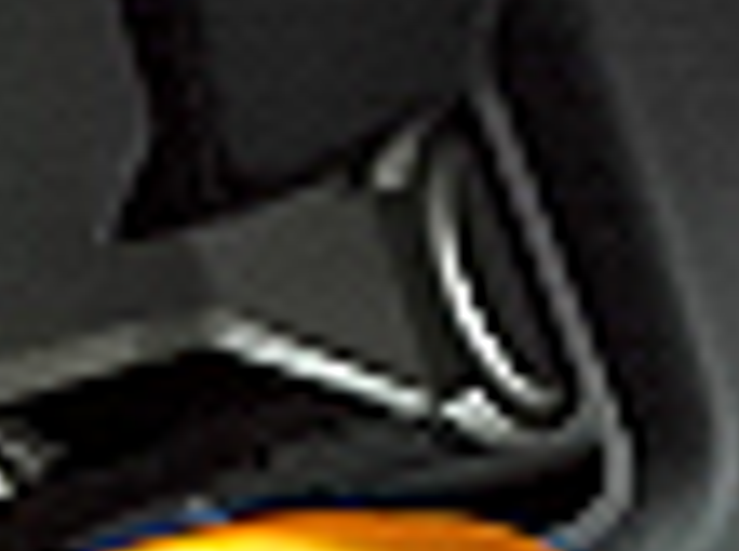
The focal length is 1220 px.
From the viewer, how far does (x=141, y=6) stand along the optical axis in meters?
0.613

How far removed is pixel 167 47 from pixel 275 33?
0.194 ft

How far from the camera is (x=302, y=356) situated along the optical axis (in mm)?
388

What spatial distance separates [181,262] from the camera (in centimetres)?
36.6

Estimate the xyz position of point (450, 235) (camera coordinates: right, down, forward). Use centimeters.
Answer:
(2.8, -1.4, 41.4)

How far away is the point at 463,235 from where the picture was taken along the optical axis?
16.51 inches

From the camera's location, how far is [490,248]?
42.7 cm

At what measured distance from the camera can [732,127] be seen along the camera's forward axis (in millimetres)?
425

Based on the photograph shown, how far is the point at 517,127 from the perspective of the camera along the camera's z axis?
1.423 ft

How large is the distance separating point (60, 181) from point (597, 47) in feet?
1.006

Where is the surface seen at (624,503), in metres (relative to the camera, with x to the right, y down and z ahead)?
(0.093, 0.083, 0.429)

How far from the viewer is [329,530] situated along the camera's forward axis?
0.140m

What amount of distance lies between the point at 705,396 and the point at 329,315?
0.472 feet

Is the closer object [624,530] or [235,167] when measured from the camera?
[624,530]

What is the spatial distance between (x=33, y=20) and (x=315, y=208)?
0.985ft

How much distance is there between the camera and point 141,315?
0.347 metres

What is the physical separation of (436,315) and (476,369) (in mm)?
23

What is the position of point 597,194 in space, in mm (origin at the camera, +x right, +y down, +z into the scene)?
(85, -30, 443)

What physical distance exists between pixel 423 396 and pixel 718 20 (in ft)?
0.563
